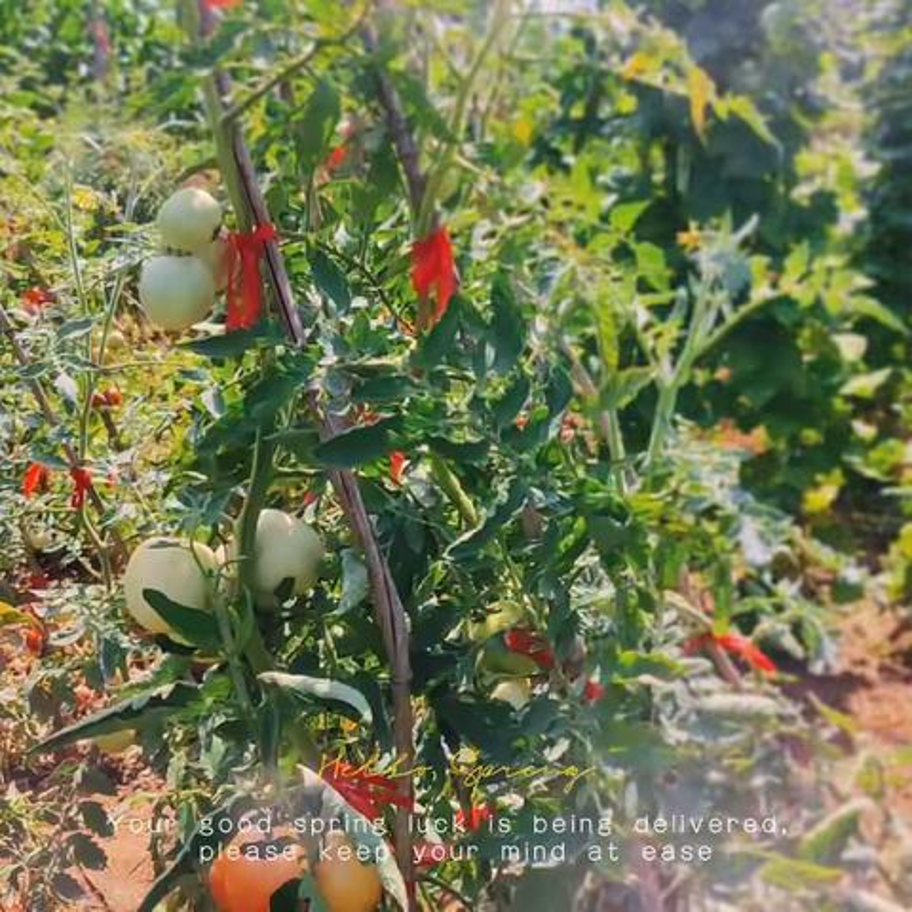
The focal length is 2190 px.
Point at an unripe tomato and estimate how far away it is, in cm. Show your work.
Position in the image: (168, 580)
Edge pixels: (128, 607), (209, 550)
Apparent span = sqrt((209 - 128)^2 + (607 - 550)^2) = 99 px
Real span: about 7.5 cm
Depth = focal length * real span / apparent span = 2190 * 7.5 / 99 = 165.9 cm
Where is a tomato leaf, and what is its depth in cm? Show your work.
Position in the image: (122, 717)
Edge pixels: (29, 751), (198, 690)
Apparent span = sqrt((198 - 29)^2 + (751 - 690)^2) = 180 px
Real span: about 13.2 cm
Depth = focal length * real span / apparent span = 2190 * 13.2 / 180 = 160.6 cm
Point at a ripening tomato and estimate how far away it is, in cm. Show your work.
Position in the image: (189, 219)
Edge pixels: (168, 246), (209, 194)
Apparent span = sqrt((209 - 168)^2 + (246 - 194)^2) = 66 px
Real span: about 4.9 cm
Depth = focal length * real span / apparent span = 2190 * 4.9 / 66 = 162.6 cm
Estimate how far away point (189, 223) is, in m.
1.63
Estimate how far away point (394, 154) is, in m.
1.57
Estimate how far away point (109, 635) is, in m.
1.77
